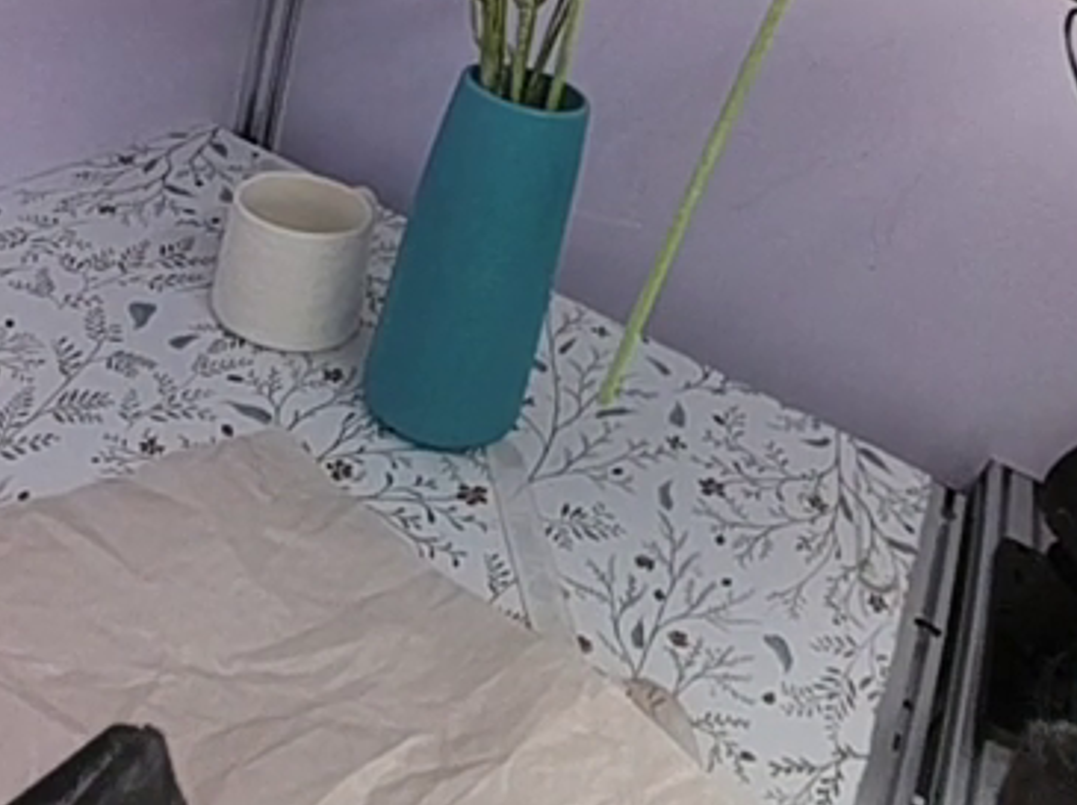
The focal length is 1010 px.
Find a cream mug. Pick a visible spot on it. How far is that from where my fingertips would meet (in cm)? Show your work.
Where the fingertips would meet: pixel (589, 792), depth ~ 9.4 cm
Cream mug: pixel (290, 269), depth ~ 59.4 cm
Forward = object depth - fingertip depth = 59.4 - 9.4 = 50.0 cm
Right of the fingertips ~ -18.0 cm
Down from the fingertips ~ -6.0 cm
Total distance = sqrt(forward**2 + right**2 + down**2) = sqrt(50.0**2 + (-18.0)**2 + (-6.0)**2) = 53.5 cm
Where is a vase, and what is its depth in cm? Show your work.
Position in the image: (473, 275)
Edges: (402, 241), (553, 282)
Size in the image = sqrt((553 - 402)**2 + (282 - 241)**2) = 156 px
Real size ~ 8.5 cm
Depth = focal length * real size / size in the image = 1010 * 8.5 / 156 = 55.0 cm
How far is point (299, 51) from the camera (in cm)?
90.4
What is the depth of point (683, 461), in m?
0.648
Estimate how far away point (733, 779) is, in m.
0.425
